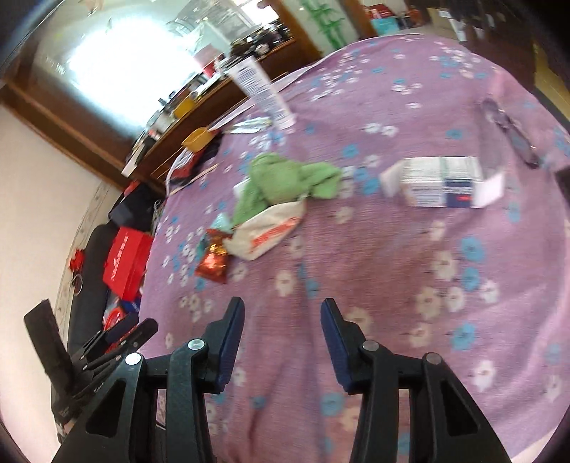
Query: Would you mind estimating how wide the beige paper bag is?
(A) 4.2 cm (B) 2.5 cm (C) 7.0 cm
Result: A
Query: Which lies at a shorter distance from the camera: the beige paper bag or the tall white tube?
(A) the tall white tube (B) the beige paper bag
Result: B
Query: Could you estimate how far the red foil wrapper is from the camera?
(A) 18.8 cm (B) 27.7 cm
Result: B
